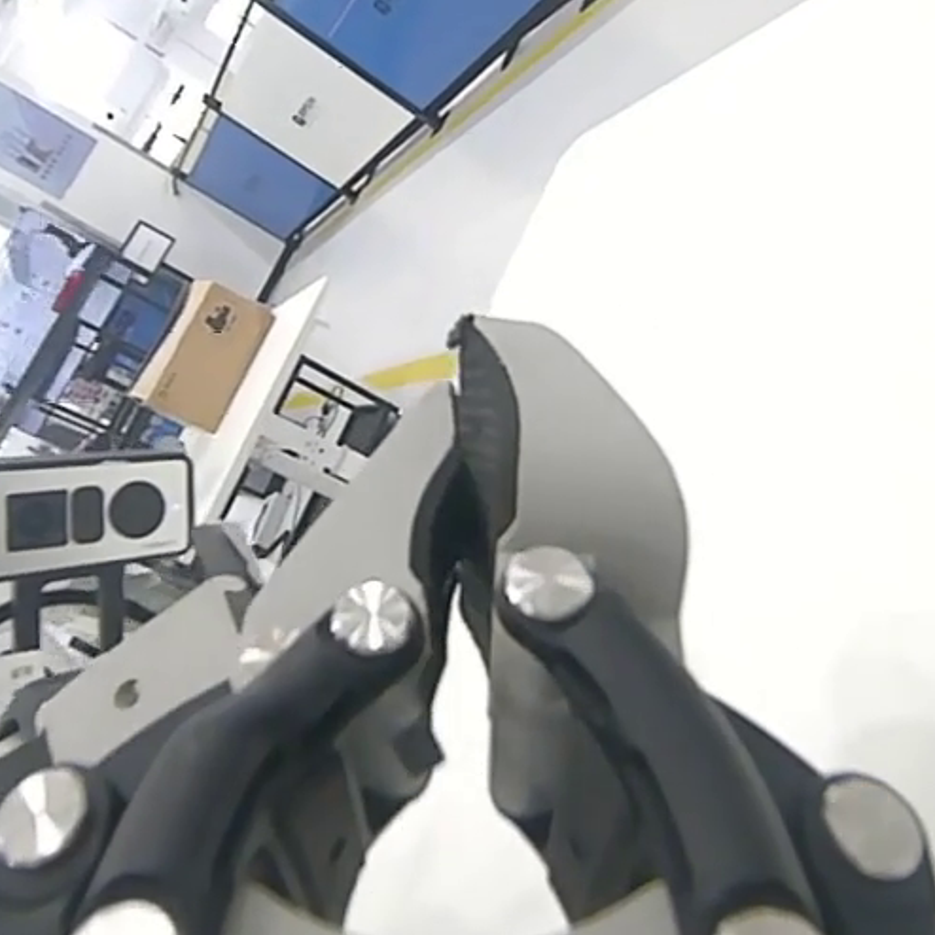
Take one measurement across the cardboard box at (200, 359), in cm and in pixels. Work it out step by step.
True size ≈ 27.4 cm
Endpoints: (172, 416), (234, 293)
Size in the image = √((234 - 172)² + (416 - 293)²) = 138 px
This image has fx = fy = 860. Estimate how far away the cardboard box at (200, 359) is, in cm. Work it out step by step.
Depth = focal length · true size / size in the image = 860 · 27.4 / 138 = 170.8 cm
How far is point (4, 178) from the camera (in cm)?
446.3
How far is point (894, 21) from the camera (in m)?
0.421
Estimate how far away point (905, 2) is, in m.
0.421
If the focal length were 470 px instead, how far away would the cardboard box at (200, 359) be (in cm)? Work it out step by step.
Depth = focal length · true size / size in the image = 470 · 27.4 / 138 = 93.3 cm
